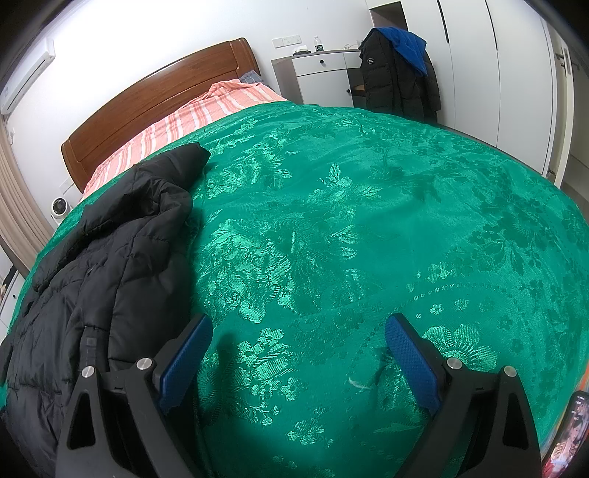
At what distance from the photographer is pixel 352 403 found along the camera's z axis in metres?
0.081

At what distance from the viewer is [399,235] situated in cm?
13.9

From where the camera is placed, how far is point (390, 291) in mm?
116

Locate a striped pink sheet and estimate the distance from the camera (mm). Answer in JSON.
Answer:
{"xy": [191, 121], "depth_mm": 1096}

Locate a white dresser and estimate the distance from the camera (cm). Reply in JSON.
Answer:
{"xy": [324, 74], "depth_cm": 121.6}

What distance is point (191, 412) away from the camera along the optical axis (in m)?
0.087

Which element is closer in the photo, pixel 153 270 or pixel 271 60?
pixel 153 270

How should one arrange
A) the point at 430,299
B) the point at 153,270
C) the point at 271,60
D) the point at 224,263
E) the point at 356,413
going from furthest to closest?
1. the point at 271,60
2. the point at 224,263
3. the point at 153,270
4. the point at 430,299
5. the point at 356,413

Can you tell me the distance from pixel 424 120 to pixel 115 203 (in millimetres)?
1752

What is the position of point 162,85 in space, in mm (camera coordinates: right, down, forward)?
(-993, -1221, 1106)

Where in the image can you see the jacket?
(92, 279)

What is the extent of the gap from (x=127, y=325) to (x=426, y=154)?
11.30 inches

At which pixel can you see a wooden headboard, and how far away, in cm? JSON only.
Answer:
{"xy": [158, 92], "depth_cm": 112.5}

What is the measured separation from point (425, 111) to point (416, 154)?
154.8 cm

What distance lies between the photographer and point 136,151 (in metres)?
1.022

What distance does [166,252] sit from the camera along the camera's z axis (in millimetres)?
146

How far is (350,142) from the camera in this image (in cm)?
24.5

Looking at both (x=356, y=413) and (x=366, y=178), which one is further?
(x=366, y=178)

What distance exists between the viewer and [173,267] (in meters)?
0.142

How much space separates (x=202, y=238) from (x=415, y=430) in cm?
19.9

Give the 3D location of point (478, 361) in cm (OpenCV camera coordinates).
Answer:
(8.6, 5.2, 7.4)
